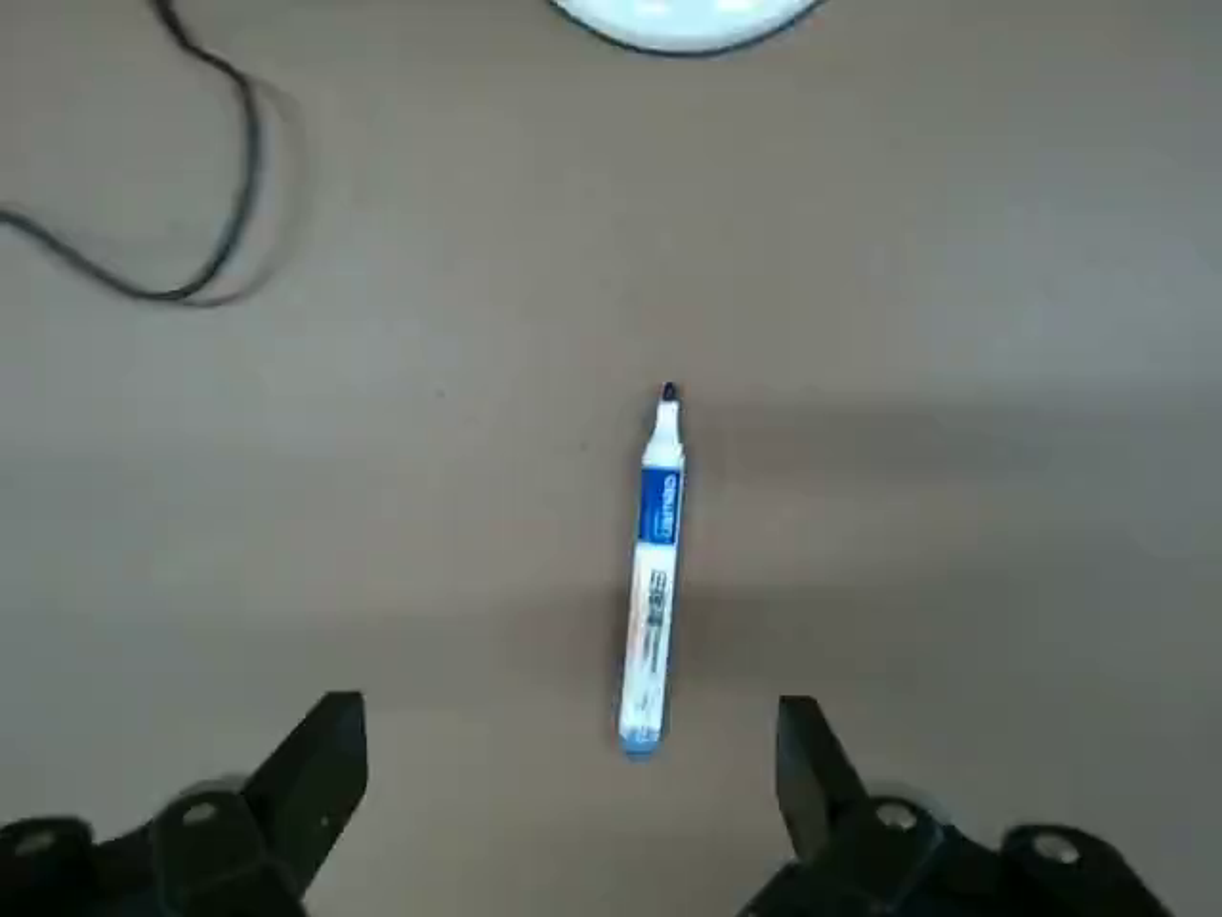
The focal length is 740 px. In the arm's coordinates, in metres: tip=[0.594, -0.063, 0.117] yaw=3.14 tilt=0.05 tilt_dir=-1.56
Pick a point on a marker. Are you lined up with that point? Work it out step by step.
Marker: at (650, 575)
Going straight down, the gripper lands at: (598, 580)
Offset right in the picture ≈ 0.020 m
Offset up in the picture ≈ 0.004 m
Picture right, in the arm's axes = (cos(yaw), sin(yaw)) = (cos(3.14), sin(3.14)) = (-1.000, 0.002)
Picture up, in the arm's axes = (-sin(yaw), cos(yaw)) = (-0.002, -1.000)
Move = offset right × picture right + offset up × picture up = 0.020 × (-1.000, 0.002) + 0.004 × (-0.002, -1.000) = (-0.020, -0.004) m
New position = tip + move = (0.594, -0.063) + (-0.020, -0.004) = (0.574, -0.067) m
Distance to move = √((-0.020)² + (-0.004)²) = 0.02040 m
Lined up (within 0.02 m)? 0.02040 ≥ 0.02, so no
